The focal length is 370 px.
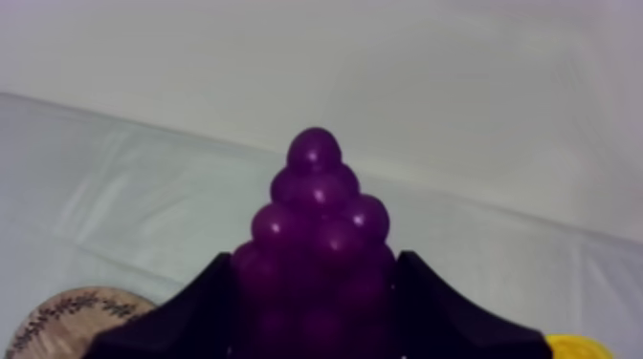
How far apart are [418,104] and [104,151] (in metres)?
0.430

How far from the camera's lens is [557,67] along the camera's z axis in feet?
0.991

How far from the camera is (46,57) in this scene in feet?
1.460

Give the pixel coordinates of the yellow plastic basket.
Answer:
(577, 345)

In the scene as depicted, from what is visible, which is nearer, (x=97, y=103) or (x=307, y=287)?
(x=307, y=287)

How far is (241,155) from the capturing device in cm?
47.8

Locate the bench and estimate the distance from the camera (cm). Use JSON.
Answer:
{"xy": [144, 181], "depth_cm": 44.7}

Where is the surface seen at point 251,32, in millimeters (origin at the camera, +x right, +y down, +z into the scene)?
(-85, -158, 367)

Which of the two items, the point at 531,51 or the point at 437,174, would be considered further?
the point at 437,174

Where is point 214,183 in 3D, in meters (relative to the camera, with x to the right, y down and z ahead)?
(-0.147, 0.004, 0.454)

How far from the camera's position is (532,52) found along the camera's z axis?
302 mm

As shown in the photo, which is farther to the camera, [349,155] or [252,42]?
[349,155]

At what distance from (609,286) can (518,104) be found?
0.328m

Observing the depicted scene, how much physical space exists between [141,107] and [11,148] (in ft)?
0.889

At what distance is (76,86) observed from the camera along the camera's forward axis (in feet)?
1.554

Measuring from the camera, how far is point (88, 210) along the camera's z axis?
41.7 cm

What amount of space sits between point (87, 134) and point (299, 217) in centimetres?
52.3

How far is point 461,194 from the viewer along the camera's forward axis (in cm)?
47.5

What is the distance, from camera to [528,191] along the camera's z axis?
1.461 ft

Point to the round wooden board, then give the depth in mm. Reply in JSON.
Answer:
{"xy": [66, 309], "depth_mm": 336}
